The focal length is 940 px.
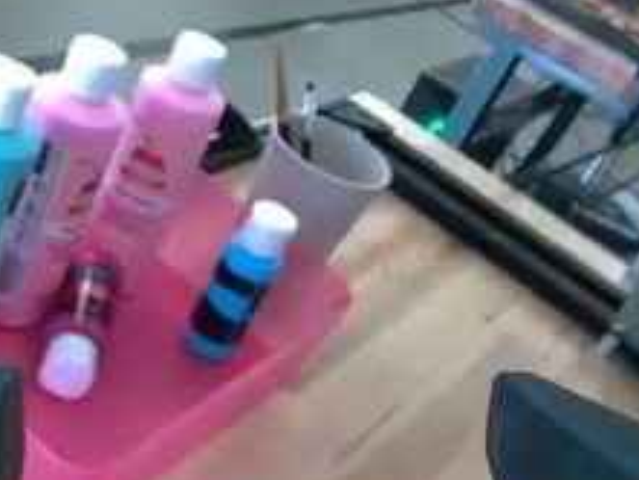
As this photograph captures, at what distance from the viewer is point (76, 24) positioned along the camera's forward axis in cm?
304.7

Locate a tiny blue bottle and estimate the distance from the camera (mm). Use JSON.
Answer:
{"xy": [244, 284], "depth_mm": 523}

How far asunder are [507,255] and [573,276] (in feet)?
0.21

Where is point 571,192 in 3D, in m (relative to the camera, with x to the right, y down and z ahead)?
(0.708, -0.136, 2.856)

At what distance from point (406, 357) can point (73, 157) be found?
30.4cm

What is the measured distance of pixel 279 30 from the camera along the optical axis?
150.51 inches

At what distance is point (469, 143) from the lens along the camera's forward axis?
6.503 ft

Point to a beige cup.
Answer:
[322,169]

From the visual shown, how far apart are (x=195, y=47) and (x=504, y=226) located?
1.521 ft

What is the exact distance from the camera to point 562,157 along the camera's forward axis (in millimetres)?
2987

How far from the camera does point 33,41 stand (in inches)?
110.56

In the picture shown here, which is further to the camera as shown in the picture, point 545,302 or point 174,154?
point 545,302

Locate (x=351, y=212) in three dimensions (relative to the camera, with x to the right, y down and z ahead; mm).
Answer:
(17, -17, 595)

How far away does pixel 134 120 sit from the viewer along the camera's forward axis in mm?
501

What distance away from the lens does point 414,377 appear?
64.3 cm

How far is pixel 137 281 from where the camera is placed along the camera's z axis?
0.56 meters

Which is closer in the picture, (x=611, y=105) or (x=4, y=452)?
(x=4, y=452)

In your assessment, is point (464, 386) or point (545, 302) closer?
point (464, 386)

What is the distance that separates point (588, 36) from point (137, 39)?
5.781ft
